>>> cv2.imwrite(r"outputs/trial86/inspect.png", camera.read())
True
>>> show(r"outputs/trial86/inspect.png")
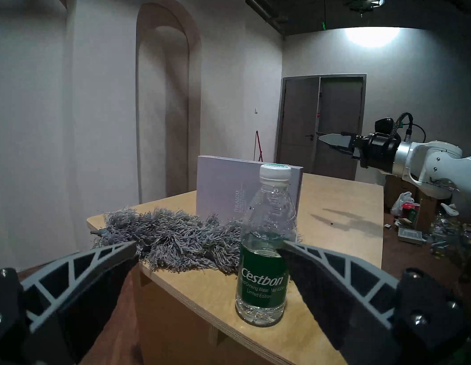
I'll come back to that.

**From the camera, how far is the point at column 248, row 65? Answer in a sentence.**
I'd say 325.9 centimeters.

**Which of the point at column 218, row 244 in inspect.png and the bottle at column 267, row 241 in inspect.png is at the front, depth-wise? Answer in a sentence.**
It's the bottle at column 267, row 241 in inspect.png.

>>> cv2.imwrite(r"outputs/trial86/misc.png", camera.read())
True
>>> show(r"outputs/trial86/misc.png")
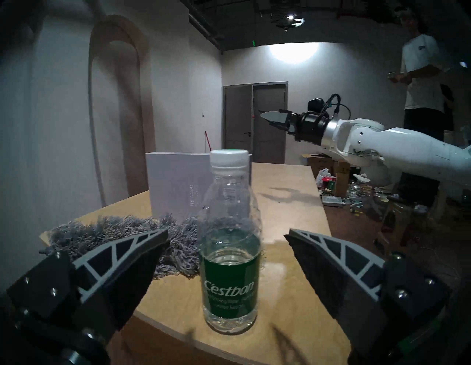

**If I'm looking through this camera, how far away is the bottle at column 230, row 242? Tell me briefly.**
Around 14.2 centimeters.

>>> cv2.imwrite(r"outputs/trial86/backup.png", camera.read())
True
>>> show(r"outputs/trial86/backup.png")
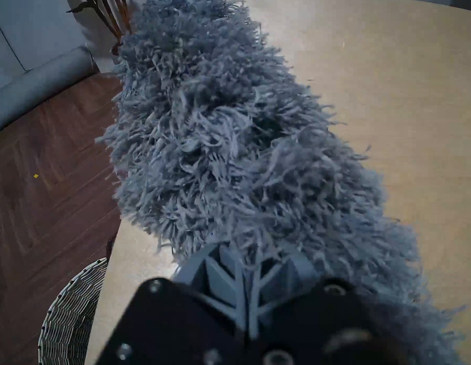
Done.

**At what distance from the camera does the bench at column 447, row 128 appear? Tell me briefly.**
About 15.5 centimeters from the camera.

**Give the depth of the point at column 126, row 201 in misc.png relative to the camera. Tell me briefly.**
Estimated at 54.0 centimeters.

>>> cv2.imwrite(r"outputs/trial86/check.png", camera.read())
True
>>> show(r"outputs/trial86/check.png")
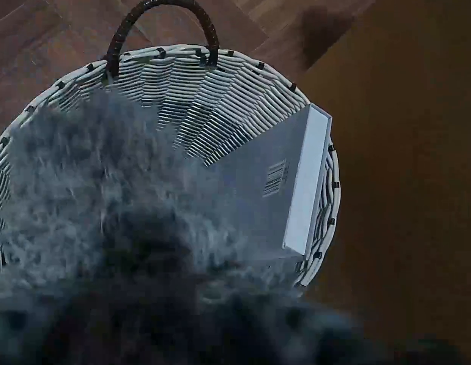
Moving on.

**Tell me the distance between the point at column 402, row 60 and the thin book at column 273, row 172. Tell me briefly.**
approx 21.3 centimeters

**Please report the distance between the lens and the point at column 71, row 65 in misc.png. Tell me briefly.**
Estimated at 105.6 centimeters.

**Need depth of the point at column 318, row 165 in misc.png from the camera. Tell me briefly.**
Roughly 333.3 centimeters from the viewpoint.

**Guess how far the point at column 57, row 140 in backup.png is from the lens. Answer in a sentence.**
It's roughly 126.7 centimeters from the lens.

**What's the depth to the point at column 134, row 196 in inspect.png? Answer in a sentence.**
That's 174.4 centimeters.

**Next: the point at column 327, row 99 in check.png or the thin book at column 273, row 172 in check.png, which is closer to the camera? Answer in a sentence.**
That would be the thin book at column 273, row 172 in check.png.

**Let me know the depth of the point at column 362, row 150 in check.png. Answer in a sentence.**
It's 51.1 centimeters away.

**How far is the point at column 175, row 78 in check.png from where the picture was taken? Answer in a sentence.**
It's about 42.6 centimeters away.

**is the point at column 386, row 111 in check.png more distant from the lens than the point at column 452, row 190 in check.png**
yep

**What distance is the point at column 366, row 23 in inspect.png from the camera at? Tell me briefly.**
About 354.5 centimeters from the camera.

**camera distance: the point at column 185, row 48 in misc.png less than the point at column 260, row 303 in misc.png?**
nope

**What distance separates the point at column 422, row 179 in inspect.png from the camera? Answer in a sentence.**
The point at column 422, row 179 in inspect.png sits about 39.8 centimeters away.

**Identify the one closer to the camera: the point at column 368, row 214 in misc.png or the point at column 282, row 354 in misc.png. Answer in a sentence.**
The point at column 282, row 354 in misc.png is the nearer one.

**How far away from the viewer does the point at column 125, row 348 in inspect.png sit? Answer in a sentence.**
That's 83.2 centimeters.

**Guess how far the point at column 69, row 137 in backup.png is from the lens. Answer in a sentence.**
The depth is 126.5 centimeters.

